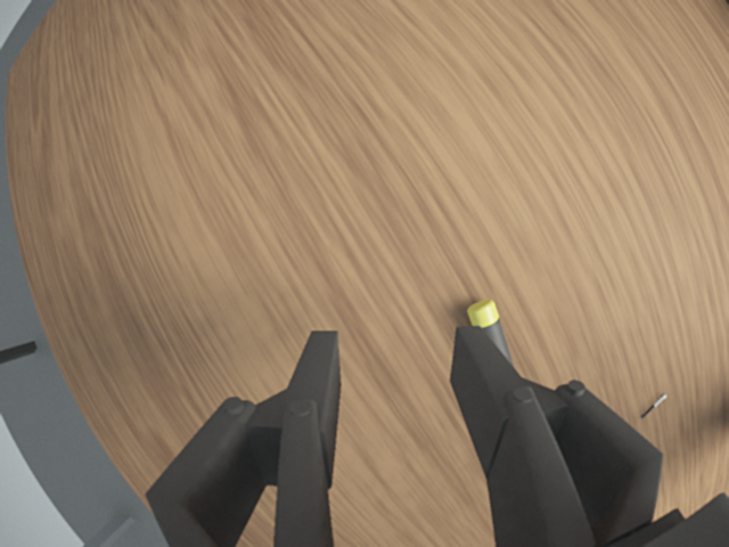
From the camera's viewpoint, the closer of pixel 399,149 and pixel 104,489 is pixel 399,149.
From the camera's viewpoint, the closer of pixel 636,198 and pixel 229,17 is pixel 636,198.
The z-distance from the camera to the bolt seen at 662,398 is 16.2 centimetres.
